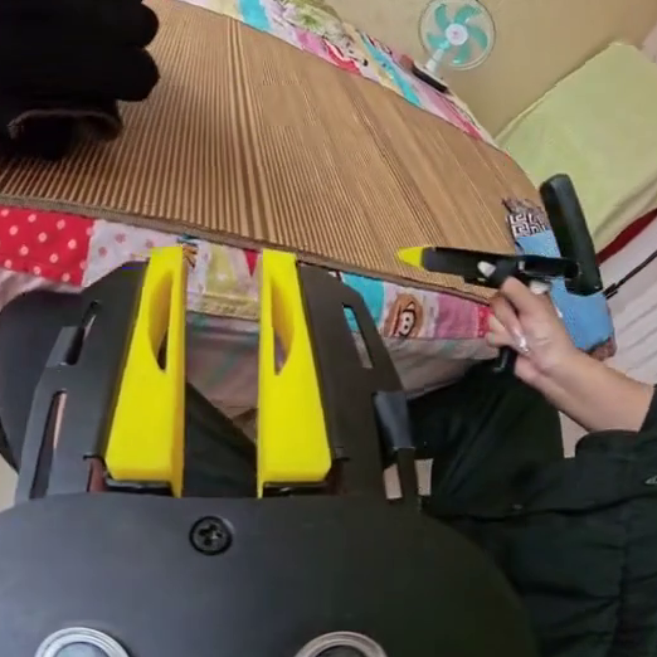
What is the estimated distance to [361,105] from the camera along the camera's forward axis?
0.823m

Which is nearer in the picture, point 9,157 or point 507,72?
point 9,157

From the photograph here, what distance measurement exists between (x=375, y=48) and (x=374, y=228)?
1480mm

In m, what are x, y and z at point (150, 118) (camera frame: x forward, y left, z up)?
(0.374, 0.229, 0.279)

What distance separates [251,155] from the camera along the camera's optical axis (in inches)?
17.79

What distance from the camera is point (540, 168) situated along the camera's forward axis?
208.7 cm

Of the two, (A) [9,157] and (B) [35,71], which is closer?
(B) [35,71]

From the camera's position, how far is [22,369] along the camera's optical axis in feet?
0.738

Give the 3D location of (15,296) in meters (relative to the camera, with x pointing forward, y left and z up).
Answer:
(0.259, 0.306, 0.019)

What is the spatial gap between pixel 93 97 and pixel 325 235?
319mm

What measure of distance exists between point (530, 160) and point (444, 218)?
2.060 meters

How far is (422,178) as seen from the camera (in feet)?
2.492

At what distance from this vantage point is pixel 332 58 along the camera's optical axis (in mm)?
956

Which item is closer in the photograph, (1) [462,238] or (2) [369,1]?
(1) [462,238]

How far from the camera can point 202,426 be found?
276 mm

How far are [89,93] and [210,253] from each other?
8.10 inches

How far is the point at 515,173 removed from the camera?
1.332 m

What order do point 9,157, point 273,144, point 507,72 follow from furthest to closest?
point 507,72 → point 273,144 → point 9,157

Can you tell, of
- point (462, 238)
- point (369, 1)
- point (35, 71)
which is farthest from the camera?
point (369, 1)

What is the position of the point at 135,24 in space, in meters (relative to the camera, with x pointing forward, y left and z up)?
(0.206, 0.159, 0.272)

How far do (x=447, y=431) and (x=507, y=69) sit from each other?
2.340m

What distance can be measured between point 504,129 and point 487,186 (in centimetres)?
176.8

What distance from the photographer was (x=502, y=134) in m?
2.279
